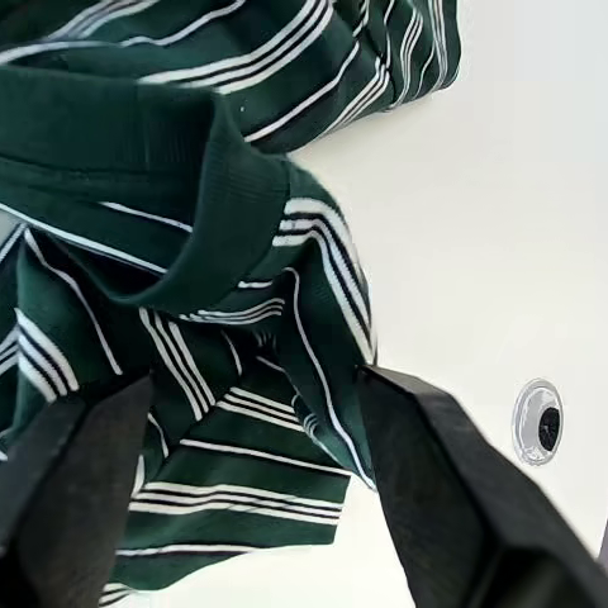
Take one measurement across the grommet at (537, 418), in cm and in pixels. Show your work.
Physical size ≈ 6.2 cm
Edge pixels: (537, 379), (537, 465)
Apparent size = 465 - 379 = 86 px
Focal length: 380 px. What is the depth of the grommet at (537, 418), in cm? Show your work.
Distance = focal length · physical size / apparent size = 380 · 6.2 / 86 = 27.4 cm
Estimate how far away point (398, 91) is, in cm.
17.6
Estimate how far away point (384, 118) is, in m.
0.189
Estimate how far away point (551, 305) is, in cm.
27.5
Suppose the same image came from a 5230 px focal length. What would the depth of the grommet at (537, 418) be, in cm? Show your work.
Distance = focal length · physical size / apparent size = 5230 · 6.2 / 86 = 377.0 cm
